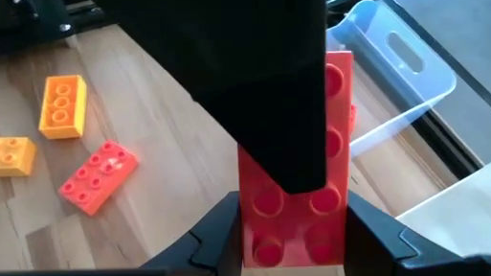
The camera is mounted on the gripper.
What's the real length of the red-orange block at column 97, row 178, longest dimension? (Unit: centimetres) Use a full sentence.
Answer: The overall length of the red-orange block at column 97, row 178 works out to 6.5 cm.
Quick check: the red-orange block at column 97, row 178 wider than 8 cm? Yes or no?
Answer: No
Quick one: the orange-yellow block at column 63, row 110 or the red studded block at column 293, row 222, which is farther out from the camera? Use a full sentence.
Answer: Of the two, the red studded block at column 293, row 222 and the orange-yellow block at column 63, row 110, the farther is the orange-yellow block.
